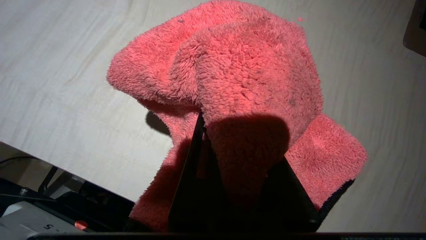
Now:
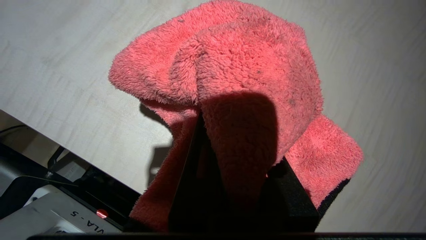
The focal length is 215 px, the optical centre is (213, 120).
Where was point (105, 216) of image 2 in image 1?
[84, 227]
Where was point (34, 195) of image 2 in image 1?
[5, 212]
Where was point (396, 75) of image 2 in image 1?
[351, 42]
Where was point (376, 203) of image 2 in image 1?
hidden
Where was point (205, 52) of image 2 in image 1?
moved
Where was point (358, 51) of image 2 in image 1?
[310, 23]
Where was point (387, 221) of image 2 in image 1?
[367, 189]
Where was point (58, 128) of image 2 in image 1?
[14, 132]
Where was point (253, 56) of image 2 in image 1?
moved
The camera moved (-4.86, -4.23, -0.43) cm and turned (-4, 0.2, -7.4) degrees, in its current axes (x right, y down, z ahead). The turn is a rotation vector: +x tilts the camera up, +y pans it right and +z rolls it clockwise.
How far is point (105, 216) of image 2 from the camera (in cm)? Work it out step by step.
Match in image 1: (84, 227)
Lens distortion: small
Corrected for the turn = (84, 227) rotated by (4, -0.2, 7.4) degrees = (75, 192)
Disparity in x = 75 - 105 = -30 px
Pixels from centre = 75 - 213 = -138 px
Depth = (focal length · move right - pixels from centre · move ahead) / disparity = (215 · (-4.86) - (-138) · (-0.43)) / (-30) = (-1044.9 - 59.34) / (-30) = -1104.24 / (-30) = 36.8 cm
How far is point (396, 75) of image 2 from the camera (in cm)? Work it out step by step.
Match in image 1: (351, 42)
Lens distortion: small
Corrected for the turn = (351, 42) rotated by (4, -0.2, 7.4) degrees = (363, 44)
Disparity in x = 363 - 396 = -33 px
Pixels from centre = 363 - 213 = 150 px
Depth = (focal length · move right - pixels from centre · move ahead) / disparity = (215 · (-4.86) - 150 · (-0.43)) / (-33) = (-1044.9 - (-64.5)) / (-33) = -980.4 / (-33) = 29.7 cm
